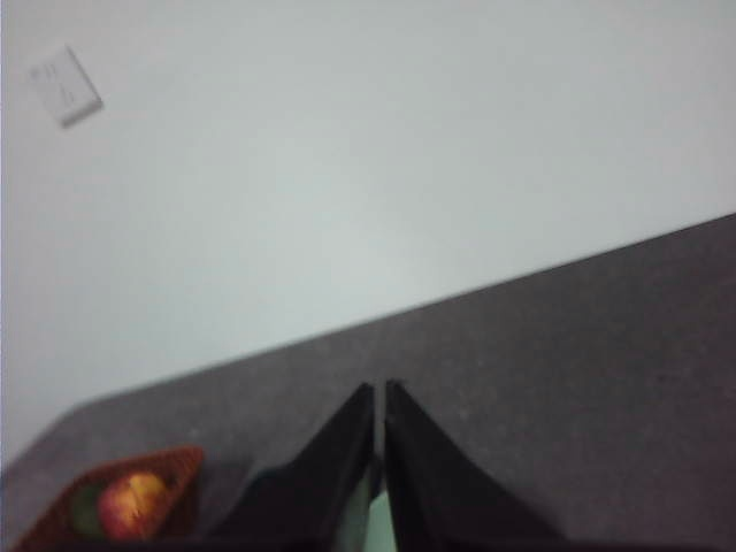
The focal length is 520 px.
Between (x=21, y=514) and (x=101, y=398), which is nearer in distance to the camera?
(x=21, y=514)

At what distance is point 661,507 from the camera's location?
36.7 centimetres

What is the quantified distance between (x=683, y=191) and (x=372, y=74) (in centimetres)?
43.3

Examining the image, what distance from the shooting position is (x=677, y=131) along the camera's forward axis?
0.645 metres

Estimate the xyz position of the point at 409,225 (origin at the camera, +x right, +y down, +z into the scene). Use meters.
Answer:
(0.047, -0.072, 0.765)

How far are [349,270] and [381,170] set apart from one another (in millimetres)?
167

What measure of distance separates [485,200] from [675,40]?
0.285 meters

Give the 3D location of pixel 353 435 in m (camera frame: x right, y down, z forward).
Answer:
(-0.005, 0.030, 0.096)

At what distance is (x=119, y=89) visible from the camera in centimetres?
77.2

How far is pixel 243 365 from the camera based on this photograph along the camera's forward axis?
88.7 cm

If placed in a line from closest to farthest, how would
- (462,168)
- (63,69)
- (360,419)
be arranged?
(360,419), (462,168), (63,69)

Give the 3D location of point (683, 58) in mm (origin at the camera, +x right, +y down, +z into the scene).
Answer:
(359, -254, 612)

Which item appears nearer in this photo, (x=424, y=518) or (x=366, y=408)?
(x=424, y=518)

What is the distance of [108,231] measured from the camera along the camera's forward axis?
0.869 metres

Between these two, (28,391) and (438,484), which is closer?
(438,484)

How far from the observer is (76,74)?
2.550ft

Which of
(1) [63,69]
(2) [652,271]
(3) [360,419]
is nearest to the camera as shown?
(3) [360,419]

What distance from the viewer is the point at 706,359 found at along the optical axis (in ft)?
1.553

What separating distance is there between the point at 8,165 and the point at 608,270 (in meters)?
0.934

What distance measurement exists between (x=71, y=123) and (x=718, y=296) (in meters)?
0.904

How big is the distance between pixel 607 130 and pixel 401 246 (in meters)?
0.314

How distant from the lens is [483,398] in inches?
21.70

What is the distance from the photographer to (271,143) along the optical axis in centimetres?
75.9
